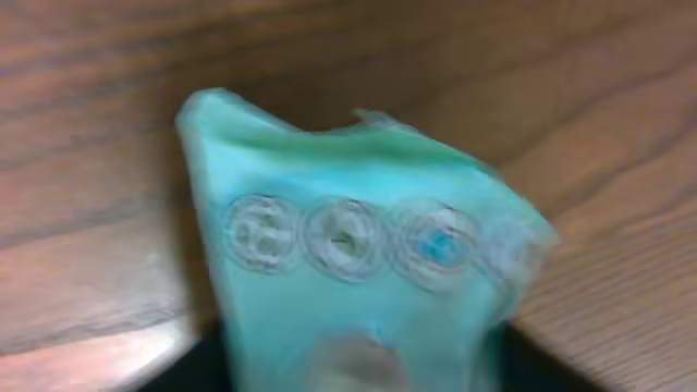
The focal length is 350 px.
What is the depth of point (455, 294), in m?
0.089
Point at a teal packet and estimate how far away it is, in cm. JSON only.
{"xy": [378, 244], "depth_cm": 8.4}
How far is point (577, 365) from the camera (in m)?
0.130
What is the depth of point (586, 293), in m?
0.123
